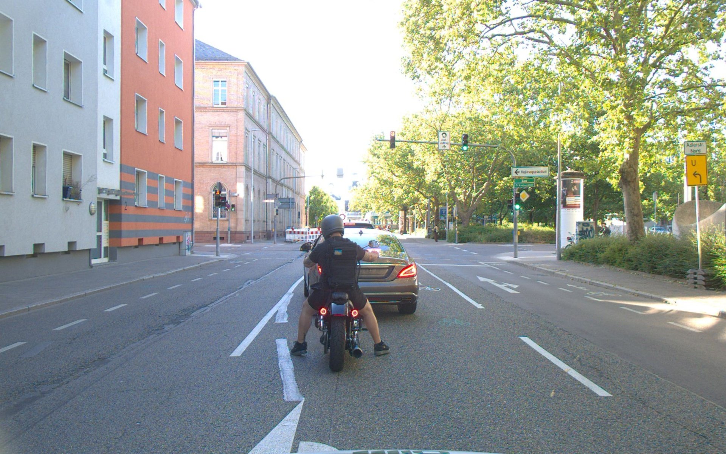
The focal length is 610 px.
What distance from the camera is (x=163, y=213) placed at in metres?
26.4

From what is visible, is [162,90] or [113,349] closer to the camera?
[113,349]

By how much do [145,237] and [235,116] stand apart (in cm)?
2546

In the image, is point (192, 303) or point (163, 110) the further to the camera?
point (163, 110)

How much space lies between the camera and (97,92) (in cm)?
1976

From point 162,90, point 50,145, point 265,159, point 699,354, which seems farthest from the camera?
point 265,159

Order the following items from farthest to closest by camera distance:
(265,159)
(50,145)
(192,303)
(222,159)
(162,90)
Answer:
(265,159) > (222,159) > (162,90) > (50,145) > (192,303)

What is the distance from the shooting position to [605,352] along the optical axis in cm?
760

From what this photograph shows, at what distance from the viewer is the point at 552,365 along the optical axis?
22.3ft

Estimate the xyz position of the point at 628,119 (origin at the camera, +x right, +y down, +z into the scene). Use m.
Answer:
(8.93, -3.40, 21.03)

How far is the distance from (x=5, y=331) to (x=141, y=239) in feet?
50.3

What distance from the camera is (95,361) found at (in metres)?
7.20

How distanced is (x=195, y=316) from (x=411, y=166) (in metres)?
59.5

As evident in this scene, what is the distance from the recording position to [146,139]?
24274 millimetres

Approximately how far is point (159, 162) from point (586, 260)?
17989 mm

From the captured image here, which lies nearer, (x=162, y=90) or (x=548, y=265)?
(x=548, y=265)

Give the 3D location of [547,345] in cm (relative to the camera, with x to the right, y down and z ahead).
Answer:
(234, 153, 800)

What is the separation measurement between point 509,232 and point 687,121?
3082 centimetres

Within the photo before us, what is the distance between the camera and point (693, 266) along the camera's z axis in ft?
52.7

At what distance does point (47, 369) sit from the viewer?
22.2 ft

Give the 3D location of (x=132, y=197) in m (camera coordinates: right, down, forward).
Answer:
(-8.84, -0.92, 22.87)

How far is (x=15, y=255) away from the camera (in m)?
15.0

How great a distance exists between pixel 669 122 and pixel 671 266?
19.6 ft
